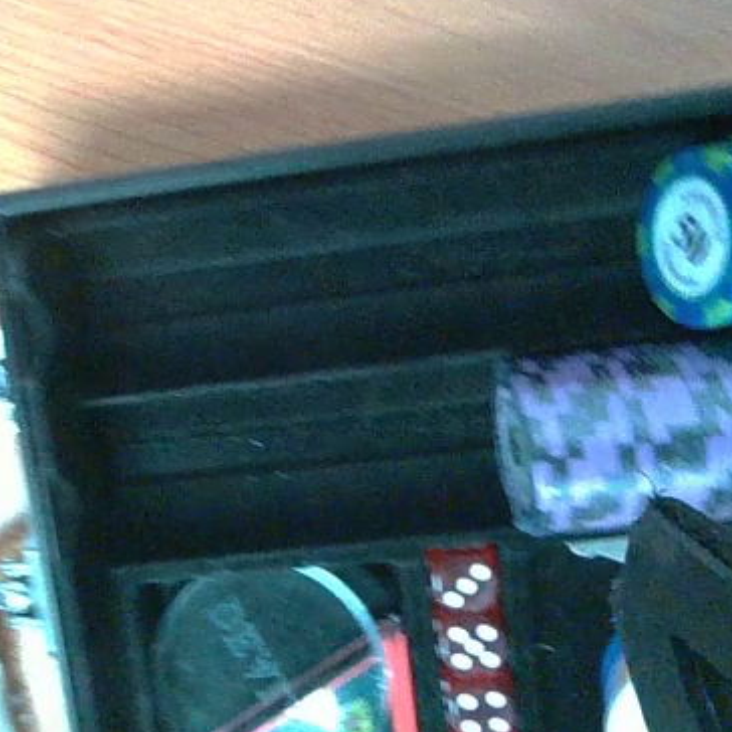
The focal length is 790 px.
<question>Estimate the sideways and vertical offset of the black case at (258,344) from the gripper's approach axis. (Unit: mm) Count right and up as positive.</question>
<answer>-2, -37</answer>
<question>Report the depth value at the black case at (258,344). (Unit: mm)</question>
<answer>204</answer>
